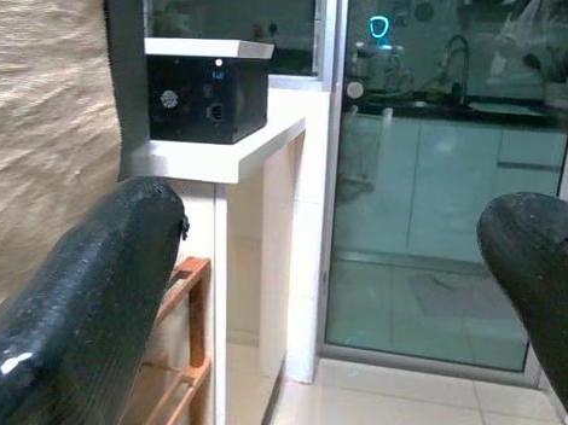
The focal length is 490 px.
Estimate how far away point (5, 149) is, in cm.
34.1
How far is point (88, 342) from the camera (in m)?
0.061
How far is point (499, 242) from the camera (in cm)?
9.2
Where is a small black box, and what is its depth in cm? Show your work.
Pixel: (208, 100)
Opposite edges: (204, 141), (208, 57)
Span in the image = sqrt((208 - 204)^2 + (141 - 57)^2) = 84 px
Real span: about 13.0 cm
Depth = focal length * real span / span in the image = 490 * 13.0 / 84 = 75.8 cm
